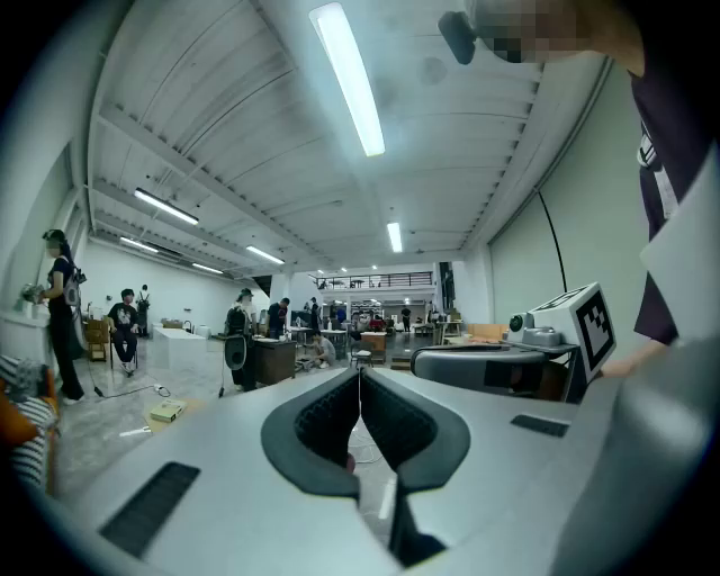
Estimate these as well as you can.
How far off is the surface at (320,225) from the surface at (479,249)? Roughly is fine. Reply in plain English.
The distance of the surface at (479,249) from the surface at (320,225) is about 11 feet.
between the surface at (417,243) and the surface at (482,156) which is further from camera
Reply in plain English.
Of the surface at (417,243) and the surface at (482,156), the camera is farther from the surface at (417,243).
What's the range from the camera to the surface at (479,249)? Roughly is fine. Reply in plain English.
The distance between the lens and the surface at (479,249) is 11 feet.
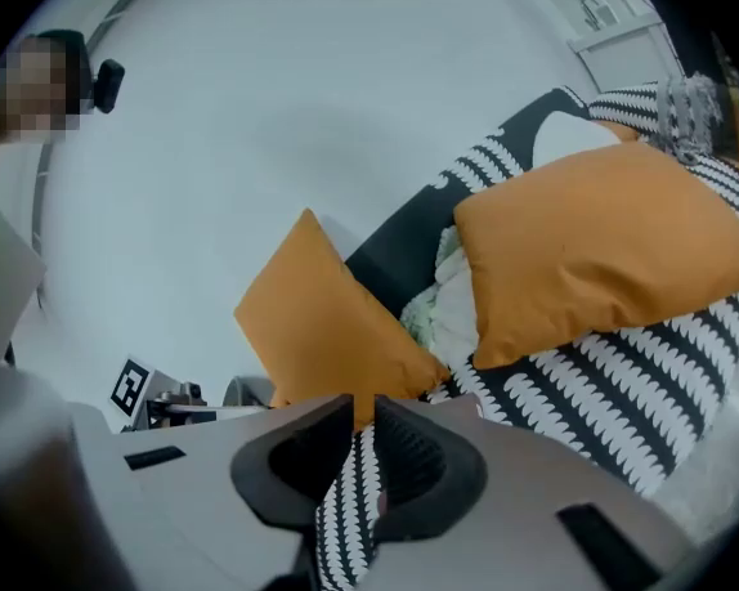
between the surface at (401,327) and the surface at (318,182) which is further from camera
Reply in plain English.
Of the surface at (401,327) and the surface at (318,182), the camera is farther from the surface at (318,182).
